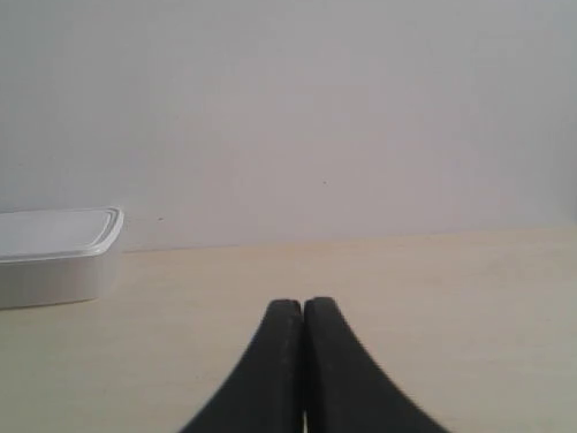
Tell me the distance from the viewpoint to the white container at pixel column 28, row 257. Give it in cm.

60.0 cm.

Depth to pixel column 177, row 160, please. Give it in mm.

703 mm.

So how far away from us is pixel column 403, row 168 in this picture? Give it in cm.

72.1 cm.

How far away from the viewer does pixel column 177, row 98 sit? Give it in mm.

671 mm.

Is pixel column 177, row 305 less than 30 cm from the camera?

No.

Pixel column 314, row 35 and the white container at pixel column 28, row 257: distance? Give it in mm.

395 mm.

